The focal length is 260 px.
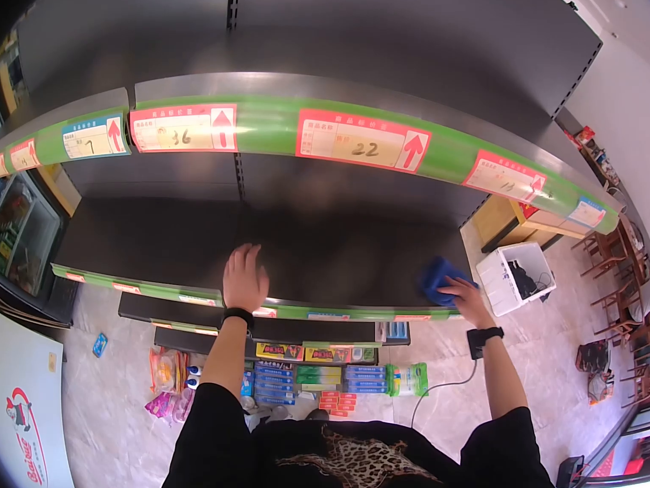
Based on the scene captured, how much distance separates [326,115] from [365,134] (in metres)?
0.029

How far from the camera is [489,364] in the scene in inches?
14.76

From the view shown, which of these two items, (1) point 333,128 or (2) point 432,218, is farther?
(2) point 432,218

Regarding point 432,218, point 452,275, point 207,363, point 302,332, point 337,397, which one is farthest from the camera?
point 337,397

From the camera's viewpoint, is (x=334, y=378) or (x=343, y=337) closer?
(x=343, y=337)

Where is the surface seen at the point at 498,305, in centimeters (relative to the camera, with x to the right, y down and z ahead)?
(120.0, 42.6, 149.0)

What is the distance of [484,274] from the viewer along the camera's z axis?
1.613m

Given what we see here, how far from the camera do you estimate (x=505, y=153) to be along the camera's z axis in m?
0.164

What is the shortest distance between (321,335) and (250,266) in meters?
0.511

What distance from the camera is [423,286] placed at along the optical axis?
0.551 metres

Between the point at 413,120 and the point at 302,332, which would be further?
the point at 302,332

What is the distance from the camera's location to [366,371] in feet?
3.811

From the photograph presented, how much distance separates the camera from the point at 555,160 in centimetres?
16.2

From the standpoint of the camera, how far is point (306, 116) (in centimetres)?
15.4

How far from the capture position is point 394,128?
6.27 inches

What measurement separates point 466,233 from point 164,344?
2.151 m

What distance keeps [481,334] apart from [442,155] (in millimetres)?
415

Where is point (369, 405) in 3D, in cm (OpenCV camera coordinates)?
(22.1, 85.2, 118.3)

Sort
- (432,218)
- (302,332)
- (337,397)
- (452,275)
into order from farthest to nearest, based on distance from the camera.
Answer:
(337,397) → (302,332) → (432,218) → (452,275)

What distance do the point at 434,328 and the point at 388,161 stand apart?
157.8cm

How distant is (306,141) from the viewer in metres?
0.167

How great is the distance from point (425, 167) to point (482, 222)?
2019mm

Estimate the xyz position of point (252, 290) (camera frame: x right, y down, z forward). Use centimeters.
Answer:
(-13.6, 8.5, 47.3)
